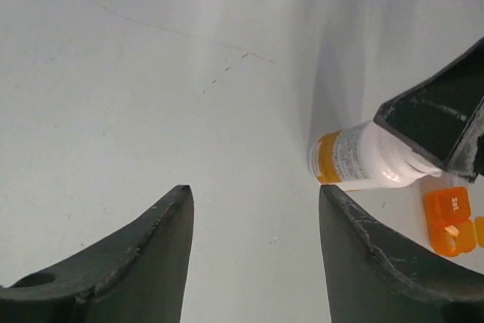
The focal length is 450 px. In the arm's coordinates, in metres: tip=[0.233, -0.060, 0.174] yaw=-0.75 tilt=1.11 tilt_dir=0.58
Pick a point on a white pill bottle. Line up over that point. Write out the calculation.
White pill bottle: pixel (363, 160)
Spot straight below the gripper: (150, 210)
Gap right in the picture ≈ 0.127 m
Gap up in the picture ≈ 0.032 m
Picture right, in the arm's axes = (cos(yaw), sin(yaw)) = (cos(-0.75), sin(-0.75)) = (0.732, -0.682)
Picture up, in the arm's axes = (-sin(yaw), cos(yaw)) = (0.682, 0.732)
Move = gap right × picture right + gap up × picture up = 0.127 × (0.732, -0.682) + 0.032 × (0.682, 0.732) = (0.115, -0.063) m
Target = tip + move = (0.233, -0.060) + (0.115, -0.063) = (0.348, -0.123) m
Distance to move = √(0.115² + (-0.063)²) = 0.131 m
Already lined up (within 0.02 m)? 0.131 ≥ 0.02, so no
